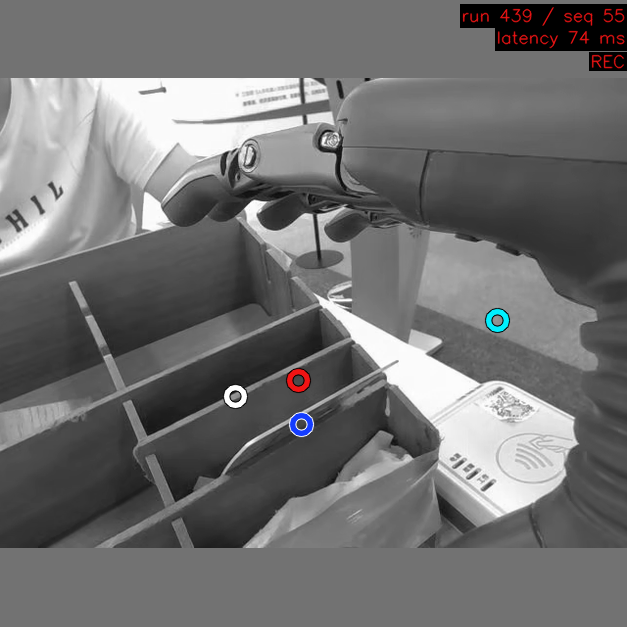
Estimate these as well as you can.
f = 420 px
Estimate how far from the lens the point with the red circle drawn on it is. The point with the red circle drawn on it sits about 186 millimetres away.
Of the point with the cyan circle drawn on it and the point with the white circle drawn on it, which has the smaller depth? It looks like the point with the white circle drawn on it is nearer.
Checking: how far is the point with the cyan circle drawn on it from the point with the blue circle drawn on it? The distance is about 1747 millimetres.
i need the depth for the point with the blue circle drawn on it Roughly 161 millimetres.
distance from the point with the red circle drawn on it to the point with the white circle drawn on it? roughly 30 millimetres
